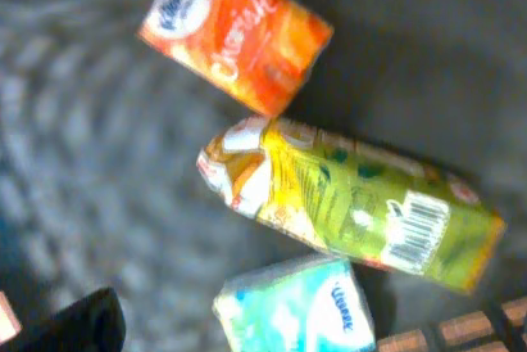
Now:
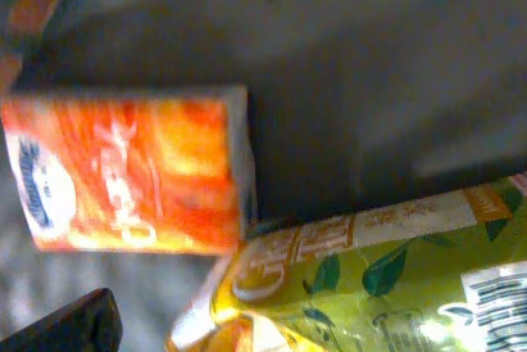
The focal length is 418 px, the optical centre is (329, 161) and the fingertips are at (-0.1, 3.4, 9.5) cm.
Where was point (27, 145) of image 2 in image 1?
out of view
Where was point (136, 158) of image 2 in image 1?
[262, 27]
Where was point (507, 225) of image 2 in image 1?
[437, 183]
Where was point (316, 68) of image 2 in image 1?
[379, 45]
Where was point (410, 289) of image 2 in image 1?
[379, 184]
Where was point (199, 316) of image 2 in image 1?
[250, 136]
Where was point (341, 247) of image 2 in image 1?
[349, 148]
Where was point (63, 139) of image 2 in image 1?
out of view
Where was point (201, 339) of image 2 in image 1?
[240, 151]
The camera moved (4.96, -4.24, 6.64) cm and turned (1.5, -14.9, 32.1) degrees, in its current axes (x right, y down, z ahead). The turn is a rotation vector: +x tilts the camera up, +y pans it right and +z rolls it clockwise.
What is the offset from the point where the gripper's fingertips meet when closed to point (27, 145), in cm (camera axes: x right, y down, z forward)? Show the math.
In image 1: out of view, so can't triangulate
Estimated depth ≈ 13.0 cm
Right of the camera = (x − centre x) × depth / focal length = (27 − 329) × 13.0 / 418 = -9.4 cm
Down from the camera = (y − centre y) × depth / focal length = (145 − 161) × 13.0 / 418 = -0.5 cm
From the fingertips = (right, down, depth) − fingertips = (-9.4, -0.5, 13.0) − (-0.1, 3.4, 9.5) = (-9.3, -3.9, 3.5) cm
Would the fingertips close on that exact spot? no
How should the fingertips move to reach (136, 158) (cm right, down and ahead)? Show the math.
In image 1: (262, 27)
Lens distortion: small
Corrected for the turn = (262, 27) rotated by (-1.5, 14.9, -32.1) degrees = (310, 67)
Disparity in x = 310 − 136 = 174 px
Pixels from centre = 310 − 329 = -19 px
Depth = (focal length × move right − pixels from centre × move ahead) / disparity = (418 × 4.96 − (-19) × 6.64) / 174 = (2073.28 − (-126.16)) / 174 = 2199.44 / 174 = 12.6 cm
Right of the camera = (x − centre x) × depth / focal length = (136 − 329) × 12.6 / 418 = -5.8 cm
Down from the camera = (y − centre y) × depth / focal length = (158 − 161) × 12.6 / 418 = -0.1 cm
From the fingertips = (right, down, depth) − fingertips = (-5.8, -0.1, 12.6) − (-0.1, 3.4, 9.5) = (-5.7, -3.5, 3.1) cm
Would the fingertips close on that exact spot? no
